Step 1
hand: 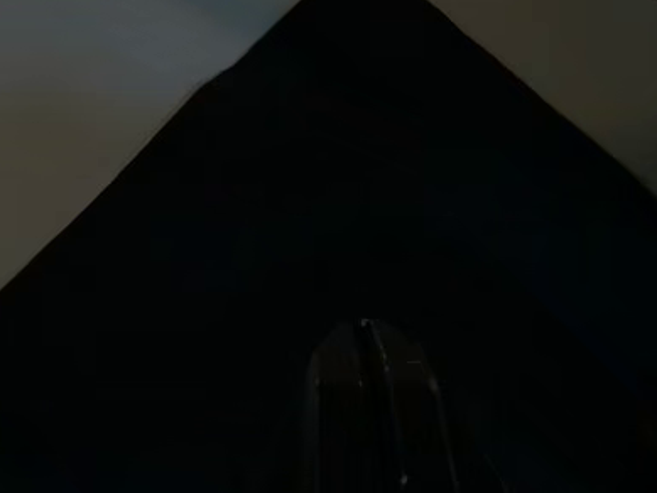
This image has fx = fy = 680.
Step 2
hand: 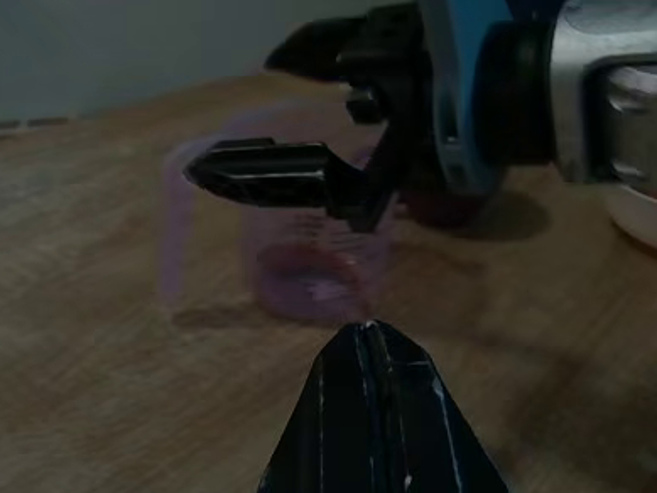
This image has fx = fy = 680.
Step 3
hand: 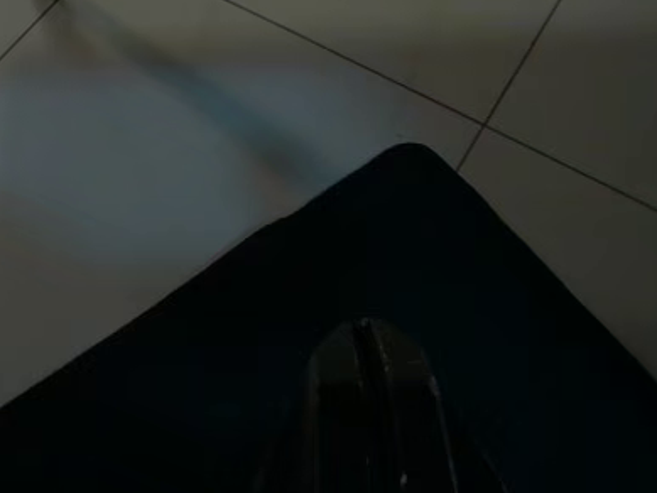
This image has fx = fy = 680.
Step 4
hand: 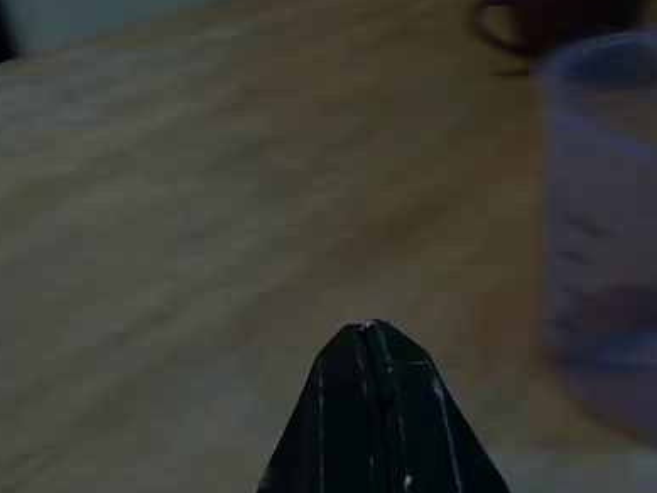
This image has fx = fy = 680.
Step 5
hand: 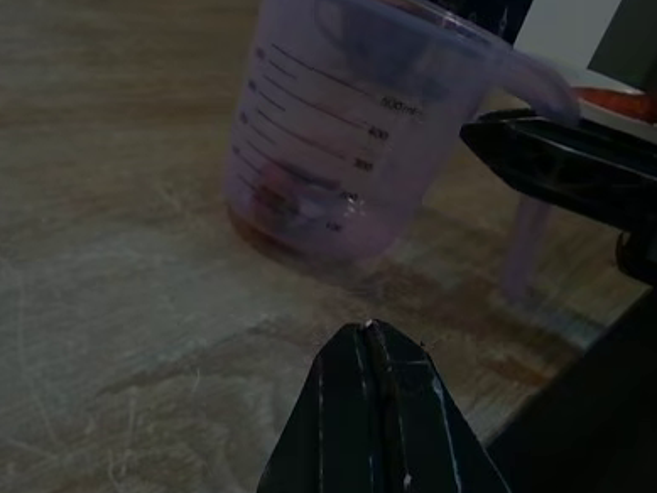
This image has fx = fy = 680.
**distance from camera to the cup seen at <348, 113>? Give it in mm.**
248

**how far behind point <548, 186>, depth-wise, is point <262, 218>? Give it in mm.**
38

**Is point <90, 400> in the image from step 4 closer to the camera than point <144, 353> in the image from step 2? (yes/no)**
Yes

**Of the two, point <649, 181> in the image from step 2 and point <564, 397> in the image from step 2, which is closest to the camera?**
point <649, 181> in the image from step 2

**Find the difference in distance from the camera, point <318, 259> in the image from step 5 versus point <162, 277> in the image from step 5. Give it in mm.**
47

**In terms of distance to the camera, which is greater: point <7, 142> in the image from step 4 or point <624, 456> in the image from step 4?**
point <7, 142> in the image from step 4

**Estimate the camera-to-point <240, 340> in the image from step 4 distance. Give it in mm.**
269

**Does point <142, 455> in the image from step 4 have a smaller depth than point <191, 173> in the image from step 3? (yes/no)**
Yes

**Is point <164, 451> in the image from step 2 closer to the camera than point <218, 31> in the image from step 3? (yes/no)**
Yes

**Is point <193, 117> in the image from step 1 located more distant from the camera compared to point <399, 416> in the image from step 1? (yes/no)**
Yes

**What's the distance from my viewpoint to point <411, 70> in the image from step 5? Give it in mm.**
236

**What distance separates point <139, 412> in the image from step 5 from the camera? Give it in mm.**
189

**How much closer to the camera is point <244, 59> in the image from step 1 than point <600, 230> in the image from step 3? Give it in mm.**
112

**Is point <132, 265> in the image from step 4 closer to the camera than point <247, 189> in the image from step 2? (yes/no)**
No

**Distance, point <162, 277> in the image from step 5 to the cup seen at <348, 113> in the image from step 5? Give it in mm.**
90

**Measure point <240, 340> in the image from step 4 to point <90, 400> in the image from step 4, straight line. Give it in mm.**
61

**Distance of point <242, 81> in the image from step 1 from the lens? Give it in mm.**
720

